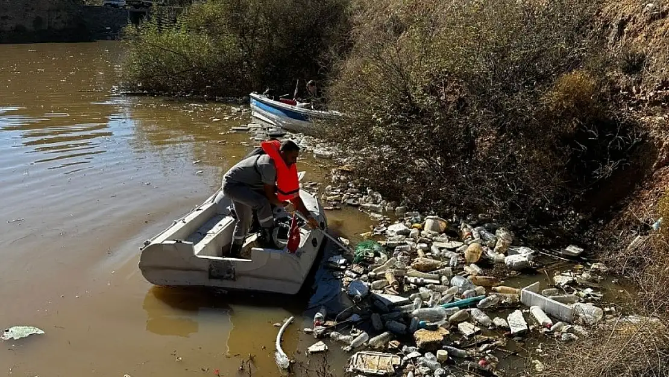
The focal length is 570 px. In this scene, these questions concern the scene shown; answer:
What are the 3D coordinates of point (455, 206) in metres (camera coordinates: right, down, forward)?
(1.75, 0.26, 8.25)

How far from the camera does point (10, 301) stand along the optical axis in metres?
6.09

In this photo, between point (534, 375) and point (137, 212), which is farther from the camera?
point (137, 212)

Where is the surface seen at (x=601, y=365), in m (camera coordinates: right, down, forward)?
(1.88, 1.25, 4.00)

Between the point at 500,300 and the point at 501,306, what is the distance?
0.19ft

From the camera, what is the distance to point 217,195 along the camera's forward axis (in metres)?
7.64

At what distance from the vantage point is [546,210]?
7.55 metres

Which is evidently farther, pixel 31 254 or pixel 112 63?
pixel 112 63

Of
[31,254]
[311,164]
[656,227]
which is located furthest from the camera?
[311,164]

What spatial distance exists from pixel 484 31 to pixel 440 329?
4994 millimetres

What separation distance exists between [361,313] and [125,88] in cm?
1684

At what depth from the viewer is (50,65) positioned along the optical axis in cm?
2777

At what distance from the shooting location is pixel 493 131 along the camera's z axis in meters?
8.26

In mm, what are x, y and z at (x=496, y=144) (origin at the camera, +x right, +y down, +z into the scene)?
(2331, -631, 8156)

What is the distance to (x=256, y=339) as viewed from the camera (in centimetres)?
543

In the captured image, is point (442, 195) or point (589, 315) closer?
point (589, 315)

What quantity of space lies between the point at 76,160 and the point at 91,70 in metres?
16.7

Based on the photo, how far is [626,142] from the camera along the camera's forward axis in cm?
752

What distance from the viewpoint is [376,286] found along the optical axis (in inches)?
245

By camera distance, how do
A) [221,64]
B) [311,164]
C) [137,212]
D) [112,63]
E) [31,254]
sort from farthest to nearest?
[112,63], [221,64], [311,164], [137,212], [31,254]

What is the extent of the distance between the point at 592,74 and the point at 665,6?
1.63 m

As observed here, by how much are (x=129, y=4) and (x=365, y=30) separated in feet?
128

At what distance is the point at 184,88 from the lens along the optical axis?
19781mm
